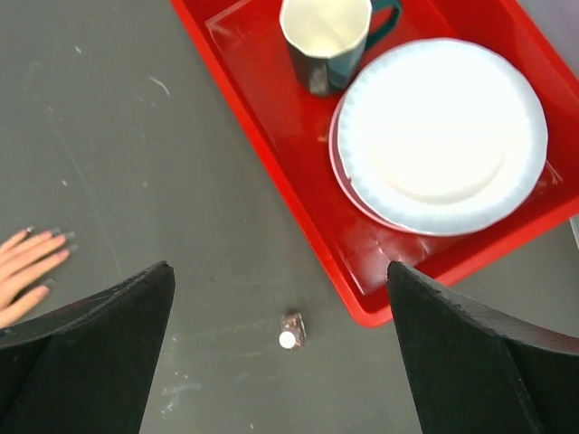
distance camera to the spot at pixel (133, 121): 46.2cm
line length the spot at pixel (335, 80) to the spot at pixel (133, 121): 26.8cm
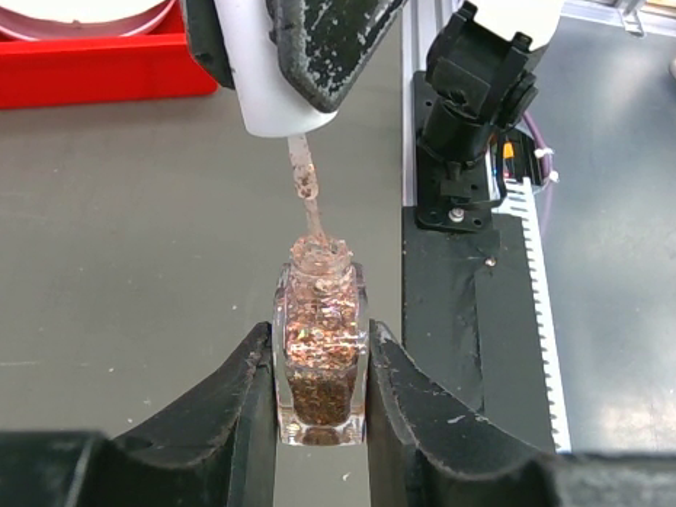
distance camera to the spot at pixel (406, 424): 8.3cm
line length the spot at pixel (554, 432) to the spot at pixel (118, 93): 46.6cm
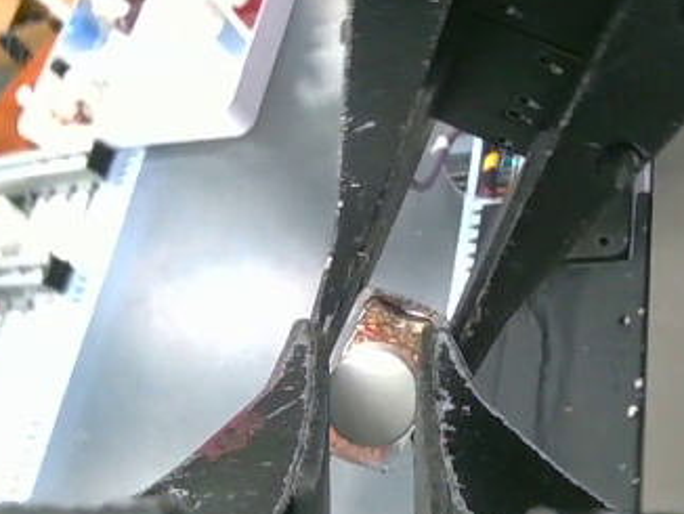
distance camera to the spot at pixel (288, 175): 68.3cm
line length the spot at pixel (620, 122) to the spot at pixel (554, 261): 3.2cm
